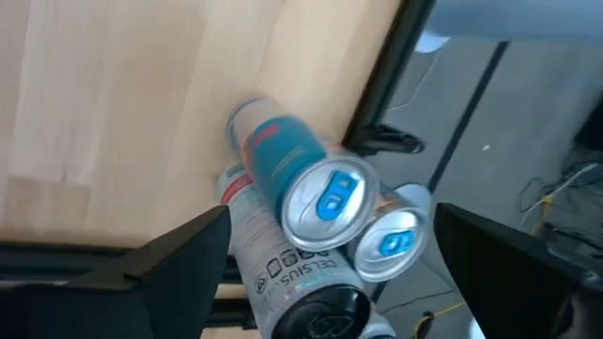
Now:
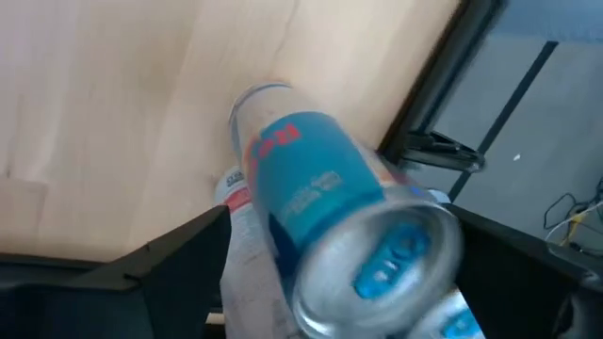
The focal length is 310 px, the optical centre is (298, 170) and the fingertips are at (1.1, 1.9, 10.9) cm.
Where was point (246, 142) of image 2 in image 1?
[243, 140]
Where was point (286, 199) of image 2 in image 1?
[274, 167]
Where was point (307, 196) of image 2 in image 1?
[285, 163]
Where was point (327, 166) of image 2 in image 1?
[295, 145]
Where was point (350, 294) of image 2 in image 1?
[316, 218]
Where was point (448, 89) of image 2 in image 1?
[391, 88]
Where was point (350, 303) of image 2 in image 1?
[317, 224]
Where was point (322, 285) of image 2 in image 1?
[298, 217]
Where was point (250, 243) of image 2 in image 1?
[249, 211]
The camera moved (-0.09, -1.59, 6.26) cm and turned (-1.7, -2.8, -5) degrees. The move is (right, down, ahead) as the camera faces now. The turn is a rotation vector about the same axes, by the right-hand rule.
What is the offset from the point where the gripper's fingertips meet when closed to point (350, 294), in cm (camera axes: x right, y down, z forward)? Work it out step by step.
Match in image 1: (316, 218)
Lens distortion: small
Corrected for the turn = (316, 218) rotated by (1.7, 2.8, 5) degrees = (327, 211)
Shift in y = 211 - 294 = -83 px
Pixels from centre = 211 - 170 = 41 px
Depth = (focal length * move down - pixels from centre * move ahead) / shift = (310 * (-1.59) - 41 * 6.26) / (-83) = (-492.9 - 256.66) / (-83) = -749.56 / (-83) = 9.0 cm
Right of the camera = (x - centre x) * depth / focal length = (350 - 298) * 9.0 / 310 = 1.5 cm
Down from the camera = (y - centre y) * depth / focal length = (294 - 170) * 9.0 / 310 = 3.6 cm
Offset = (right, down, depth) - fingertips = (1.5, 3.6, 9.0) - (1.1, 1.9, 10.9) = (0.4, 1.7, -1.9) cm
Between the fingers? maybe
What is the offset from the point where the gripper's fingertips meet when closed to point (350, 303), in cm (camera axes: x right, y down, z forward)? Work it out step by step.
Match in image 1: (317, 224)
Lens distortion: small
Corrected for the turn = (317, 224) rotated by (1.7, 2.8, 5) degrees = (328, 217)
Shift in y = 217 - 303 = -86 px
Pixels from centre = 217 - 170 = 47 px
Depth = (focal length * move down - pixels from centre * move ahead) / shift = (310 * (-1.59) - 47 * 6.26) / (-86) = (-492.9 - 294.22) / (-86) = -787.12 / (-86) = 9.2 cm
Right of the camera = (x - centre x) * depth / focal length = (350 - 298) * 9.2 / 310 = 1.5 cm
Down from the camera = (y - centre y) * depth / focal length = (303 - 170) * 9.2 / 310 = 3.9 cm
Offset = (right, down, depth) - fingertips = (1.5, 3.9, 9.2) - (1.1, 1.9, 10.9) = (0.4, 2.0, -1.7) cm
Between the fingers? maybe
